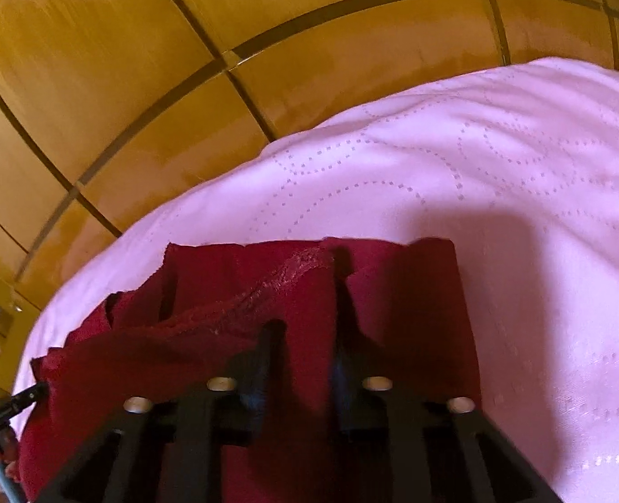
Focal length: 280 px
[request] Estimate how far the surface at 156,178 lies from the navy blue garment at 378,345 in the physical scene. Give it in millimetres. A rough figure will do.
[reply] I can't answer that: there isn't a navy blue garment in the photo.
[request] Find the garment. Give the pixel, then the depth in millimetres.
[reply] 389,305, 114 millimeters
